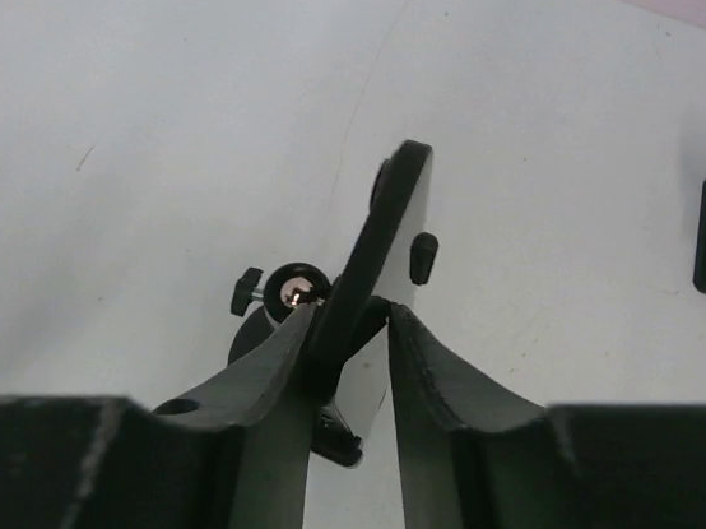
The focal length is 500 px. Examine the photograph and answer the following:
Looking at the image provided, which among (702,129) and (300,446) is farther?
(702,129)

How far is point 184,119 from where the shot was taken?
0.421 m

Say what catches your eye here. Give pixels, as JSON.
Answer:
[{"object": "phone", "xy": [382, 223]}, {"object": "ball joint", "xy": [293, 287]}]

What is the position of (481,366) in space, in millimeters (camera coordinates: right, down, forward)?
(93, 74, 363)

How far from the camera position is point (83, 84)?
0.427 meters

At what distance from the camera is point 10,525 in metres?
0.030

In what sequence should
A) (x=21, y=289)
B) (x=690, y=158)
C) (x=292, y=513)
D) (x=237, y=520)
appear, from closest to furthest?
(x=237, y=520) < (x=292, y=513) < (x=21, y=289) < (x=690, y=158)

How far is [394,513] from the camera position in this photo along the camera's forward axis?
32.5 centimetres

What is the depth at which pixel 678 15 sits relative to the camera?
506 mm

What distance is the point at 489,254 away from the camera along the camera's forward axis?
0.395 m

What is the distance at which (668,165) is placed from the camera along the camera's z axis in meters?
0.437

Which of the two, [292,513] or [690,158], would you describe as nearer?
[292,513]

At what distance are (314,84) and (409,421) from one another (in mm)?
401

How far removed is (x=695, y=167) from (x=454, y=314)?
0.268 m

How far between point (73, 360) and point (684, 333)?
45.3cm

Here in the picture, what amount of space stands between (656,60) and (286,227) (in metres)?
0.400

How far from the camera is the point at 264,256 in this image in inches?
15.02

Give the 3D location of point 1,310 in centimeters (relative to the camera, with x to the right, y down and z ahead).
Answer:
(-25.1, 3.3, 35.4)
